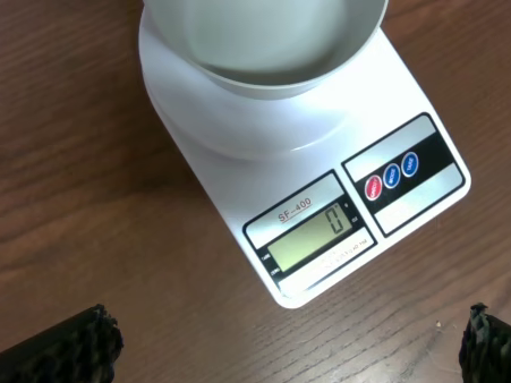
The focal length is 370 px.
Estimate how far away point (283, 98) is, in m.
0.200
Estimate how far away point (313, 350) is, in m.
0.237
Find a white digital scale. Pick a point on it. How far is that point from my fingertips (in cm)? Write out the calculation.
Where the fingertips would meet: pixel (289, 334), depth ≈ 9.5 cm
White digital scale: pixel (329, 166), depth ≈ 22.9 cm
Forward = object depth - fingertip depth = 22.9 - 9.5 = 13.4 cm
Right of the fingertips ≈ 2.3 cm
Down from the fingertips ≈ -5.8 cm
Straight-line distance = √(forward² + right² + down²) = √(13.4² + 2.3² + (-5.8)²) = 14.8 cm
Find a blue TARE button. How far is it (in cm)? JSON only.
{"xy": [392, 173], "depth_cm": 23.5}
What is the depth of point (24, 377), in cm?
6.6
